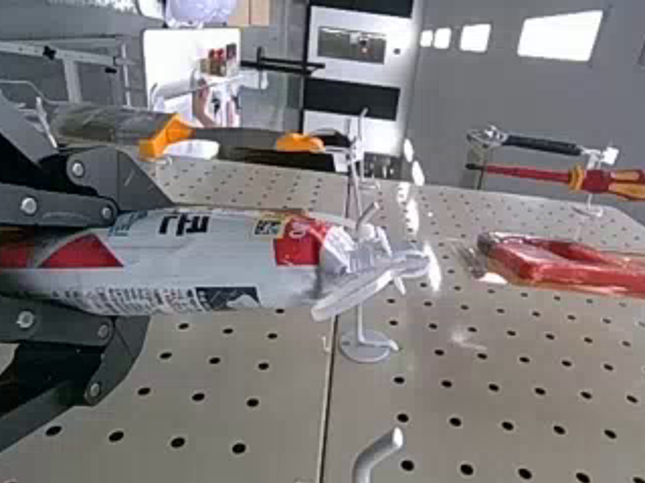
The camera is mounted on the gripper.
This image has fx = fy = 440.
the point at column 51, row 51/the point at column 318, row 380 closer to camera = The point at column 318, row 380.
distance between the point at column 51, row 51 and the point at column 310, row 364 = 172 cm.
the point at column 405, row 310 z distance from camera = 33 cm.
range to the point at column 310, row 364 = 27 cm.
